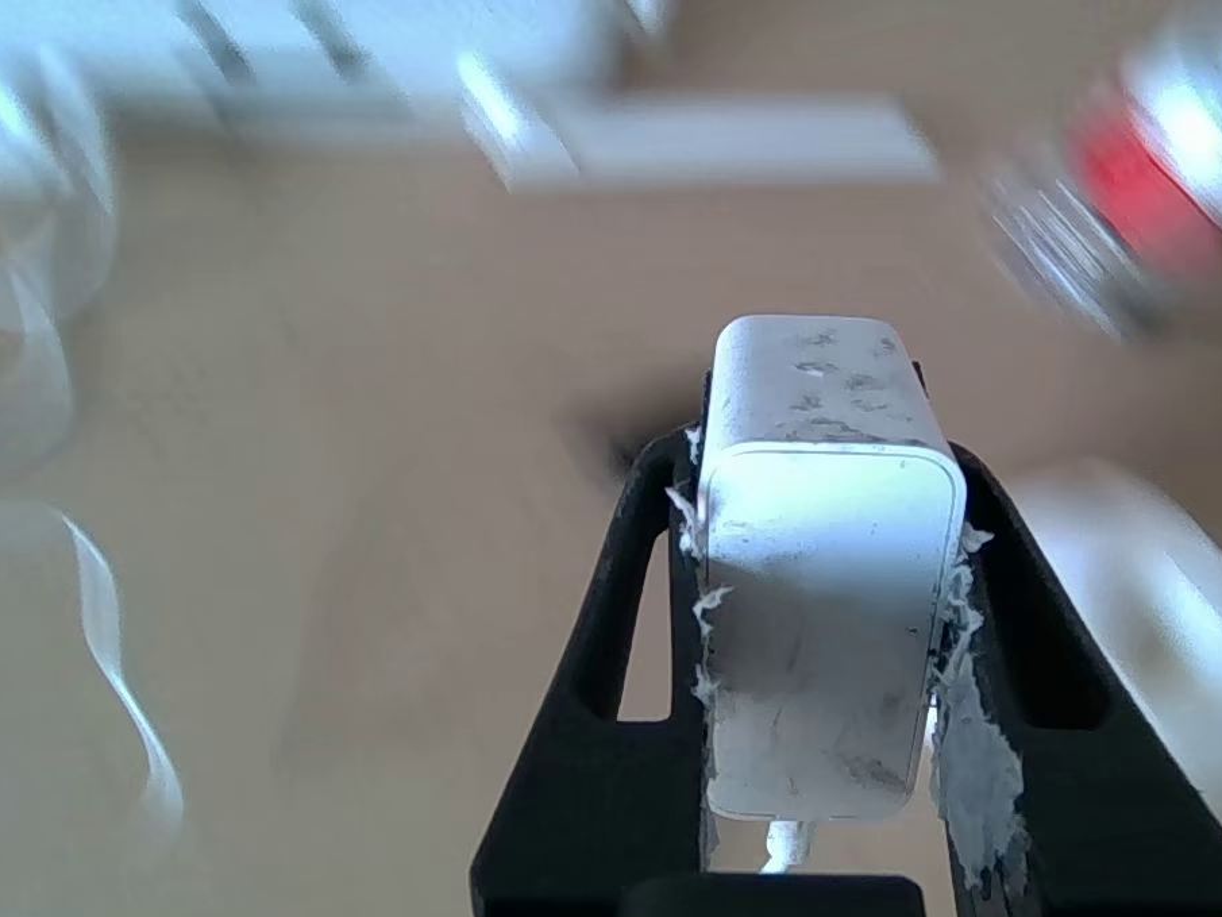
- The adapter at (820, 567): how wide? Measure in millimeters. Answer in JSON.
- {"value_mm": 31}
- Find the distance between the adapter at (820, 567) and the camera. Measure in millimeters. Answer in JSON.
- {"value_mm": 102}
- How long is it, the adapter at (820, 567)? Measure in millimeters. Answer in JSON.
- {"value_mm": 71}
